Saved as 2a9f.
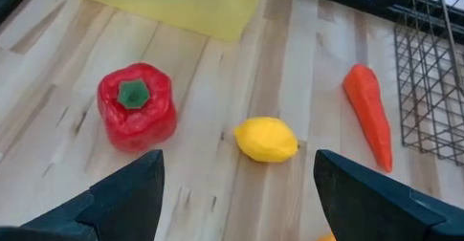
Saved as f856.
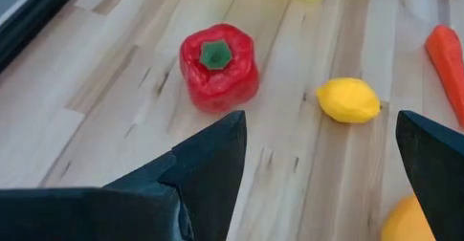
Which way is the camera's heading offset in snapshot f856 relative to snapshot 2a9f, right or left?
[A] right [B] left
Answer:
[B]
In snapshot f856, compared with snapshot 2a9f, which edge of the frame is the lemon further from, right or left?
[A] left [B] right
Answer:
[A]
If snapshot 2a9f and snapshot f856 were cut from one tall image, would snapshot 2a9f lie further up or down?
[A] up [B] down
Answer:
[A]
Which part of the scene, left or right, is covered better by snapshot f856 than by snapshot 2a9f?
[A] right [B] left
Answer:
[B]
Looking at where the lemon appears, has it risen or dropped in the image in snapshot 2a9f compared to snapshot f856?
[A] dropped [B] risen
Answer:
[A]
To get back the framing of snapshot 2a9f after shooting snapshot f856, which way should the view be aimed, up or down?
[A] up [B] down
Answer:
[A]
